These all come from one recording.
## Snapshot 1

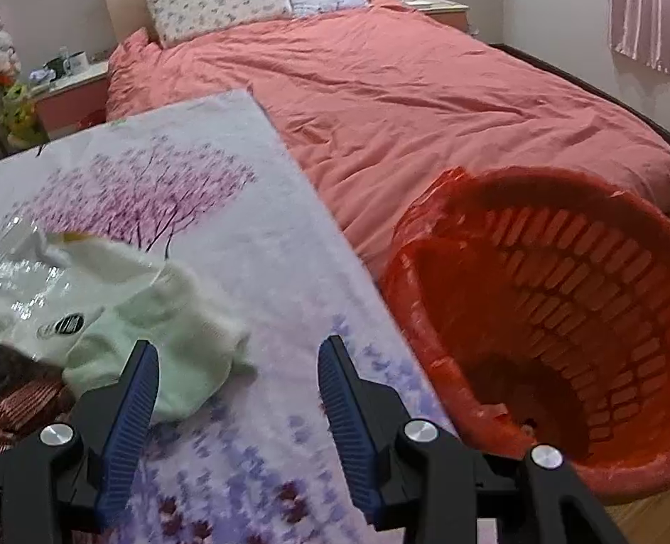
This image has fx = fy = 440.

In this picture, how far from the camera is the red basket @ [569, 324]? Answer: Maybe 16.2 inches.
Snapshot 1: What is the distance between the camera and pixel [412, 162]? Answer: Estimated at 31.8 inches.
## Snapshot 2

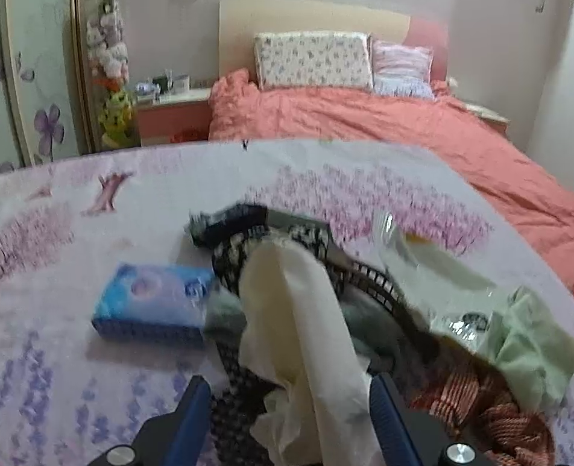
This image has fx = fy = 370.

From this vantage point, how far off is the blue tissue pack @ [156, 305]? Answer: The depth is 7.9 inches.
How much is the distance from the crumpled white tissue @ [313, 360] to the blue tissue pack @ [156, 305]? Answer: I'd say 4.8 inches.
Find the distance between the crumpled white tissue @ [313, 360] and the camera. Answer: 4.5 inches or so.
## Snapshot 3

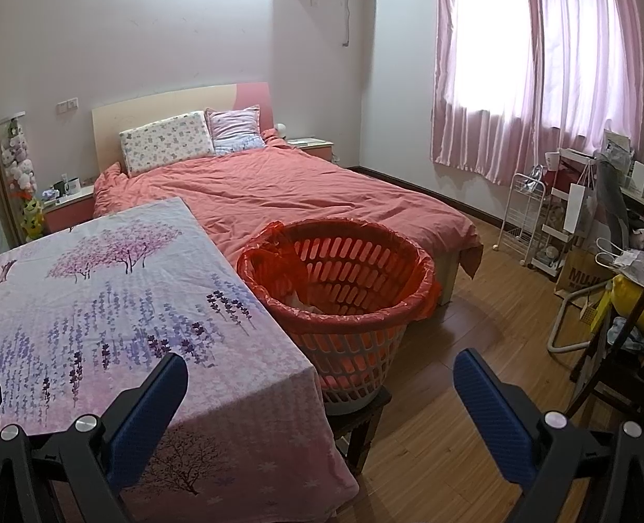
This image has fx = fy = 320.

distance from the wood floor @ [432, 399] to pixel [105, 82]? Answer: My estimate is 107.8 inches.
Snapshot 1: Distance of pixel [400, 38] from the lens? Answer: About 59.3 inches.
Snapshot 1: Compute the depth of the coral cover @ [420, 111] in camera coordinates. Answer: It's roughly 40.0 inches from the lens.
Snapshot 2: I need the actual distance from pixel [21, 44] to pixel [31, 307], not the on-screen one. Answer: Best guess: 64.4 inches.
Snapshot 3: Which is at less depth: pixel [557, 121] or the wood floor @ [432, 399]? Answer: I'd say the wood floor @ [432, 399].
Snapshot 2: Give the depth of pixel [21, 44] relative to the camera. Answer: It's about 45.7 inches away.
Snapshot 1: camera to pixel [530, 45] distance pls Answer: The depth is 100.2 inches.
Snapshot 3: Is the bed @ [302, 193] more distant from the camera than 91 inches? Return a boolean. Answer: False
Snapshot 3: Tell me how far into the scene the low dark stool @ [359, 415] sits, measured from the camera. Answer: It's about 20.1 inches away.
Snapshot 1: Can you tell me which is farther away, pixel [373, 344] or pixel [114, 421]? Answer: I think pixel [373, 344].
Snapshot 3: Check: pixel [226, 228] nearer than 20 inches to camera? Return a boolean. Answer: False
